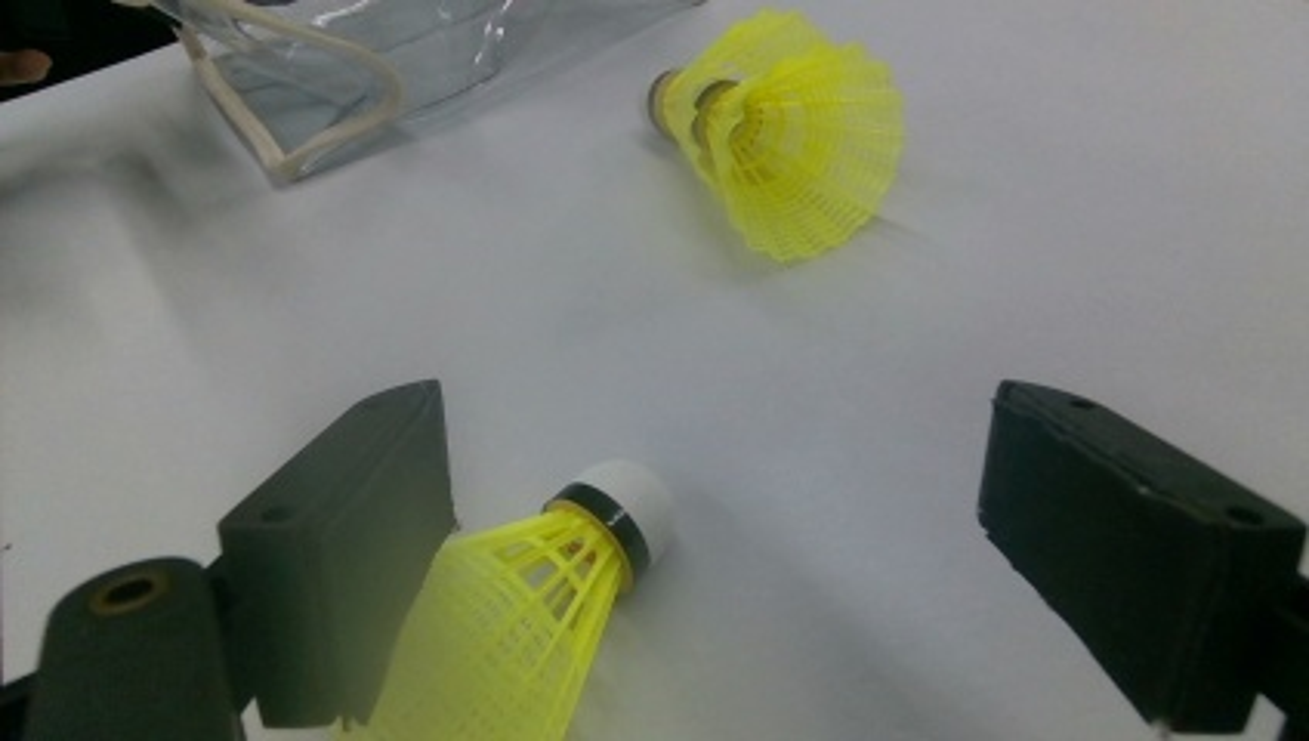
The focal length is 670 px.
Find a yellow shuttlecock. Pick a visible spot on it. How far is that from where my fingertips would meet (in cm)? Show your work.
Where the fingertips would meet: pixel (706, 421), depth ≈ 11.2 cm
Yellow shuttlecock: pixel (779, 109), depth ≈ 23.5 cm
Forward = object depth − fingertip depth = 23.5 − 11.2 = 12.3 cm
Right of the fingertips ≈ 3.6 cm
Down from the fingertips ≈ -10.1 cm
Total distance = √(forward² + right² + down²) = √(12.3² + 3.6² + (-10.1)²) = 16.3 cm
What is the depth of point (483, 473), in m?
0.18
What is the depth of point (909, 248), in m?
0.22
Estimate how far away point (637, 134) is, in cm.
28.9
